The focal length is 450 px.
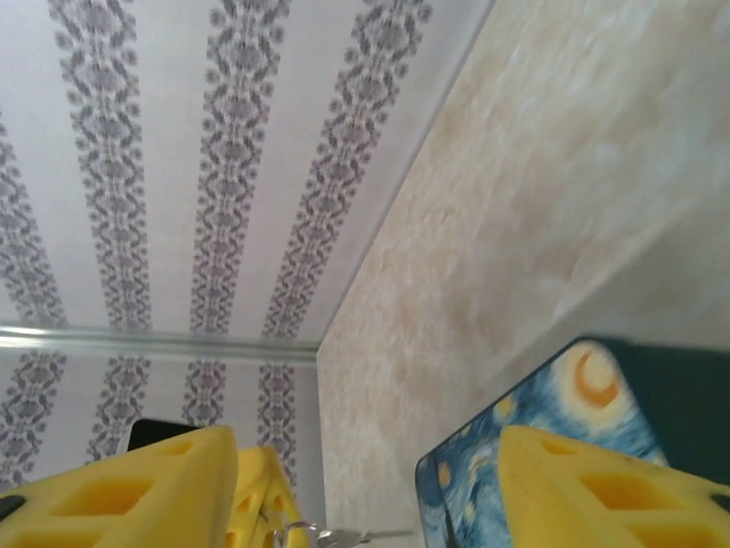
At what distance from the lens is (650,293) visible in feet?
0.737

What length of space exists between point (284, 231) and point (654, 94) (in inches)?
19.86

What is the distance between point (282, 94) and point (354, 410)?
0.421 m

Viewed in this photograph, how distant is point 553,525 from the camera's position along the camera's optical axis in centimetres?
6.8

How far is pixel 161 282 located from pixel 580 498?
75.3 centimetres

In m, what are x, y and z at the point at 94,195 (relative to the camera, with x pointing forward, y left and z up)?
(0.570, 0.348, 0.106)

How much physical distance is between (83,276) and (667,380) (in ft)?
2.511

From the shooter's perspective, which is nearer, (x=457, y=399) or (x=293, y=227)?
(x=457, y=399)

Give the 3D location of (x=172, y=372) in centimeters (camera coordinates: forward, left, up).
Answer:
(83.2, 35.9, -17.5)

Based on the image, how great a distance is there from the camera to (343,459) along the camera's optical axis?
0.657 meters

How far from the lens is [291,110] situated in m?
0.504

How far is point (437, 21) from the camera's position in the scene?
17.33 inches

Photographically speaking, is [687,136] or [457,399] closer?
[687,136]

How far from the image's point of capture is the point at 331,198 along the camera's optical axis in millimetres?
616

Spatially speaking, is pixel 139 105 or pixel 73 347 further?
pixel 73 347

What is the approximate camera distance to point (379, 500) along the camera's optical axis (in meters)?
0.519

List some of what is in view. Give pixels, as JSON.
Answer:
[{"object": "box", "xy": [536, 422]}]

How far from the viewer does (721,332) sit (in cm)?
19.2
